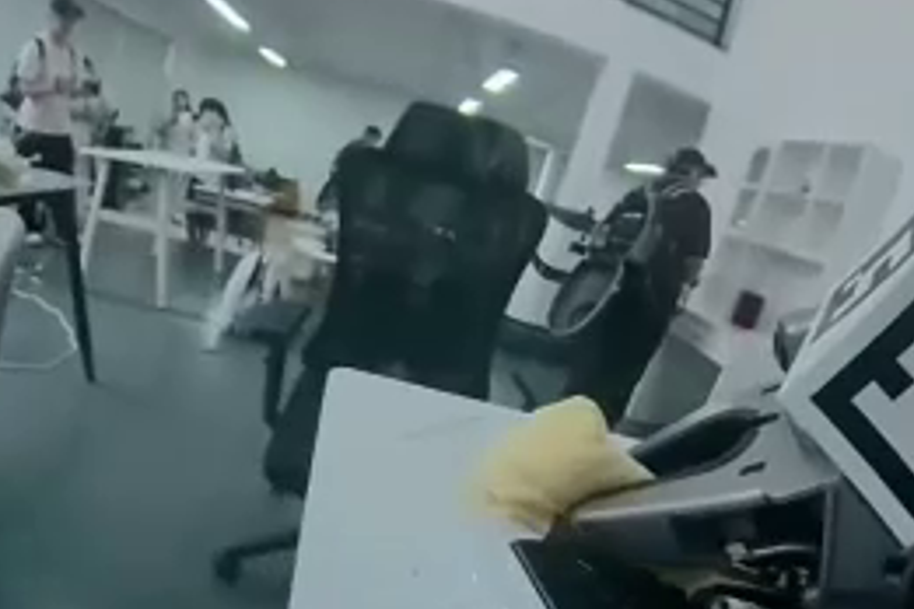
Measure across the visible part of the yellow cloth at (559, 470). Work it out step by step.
Physical size ≈ 6.5 cm
Edges: (504, 514), (609, 432)
Apparent size = sqrt((609 - 504)^2 + (514 - 432)^2) = 133 px
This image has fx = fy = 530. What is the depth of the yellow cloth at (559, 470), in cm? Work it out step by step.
Distance = focal length * physical size / apparent size = 530 * 6.5 / 133 = 25.9 cm
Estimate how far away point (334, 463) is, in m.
0.42
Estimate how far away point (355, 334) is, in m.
1.31
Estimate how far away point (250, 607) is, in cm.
116.3
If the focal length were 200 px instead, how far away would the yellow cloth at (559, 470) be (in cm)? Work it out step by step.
Distance = focal length * physical size / apparent size = 200 * 6.5 / 133 = 9.8 cm
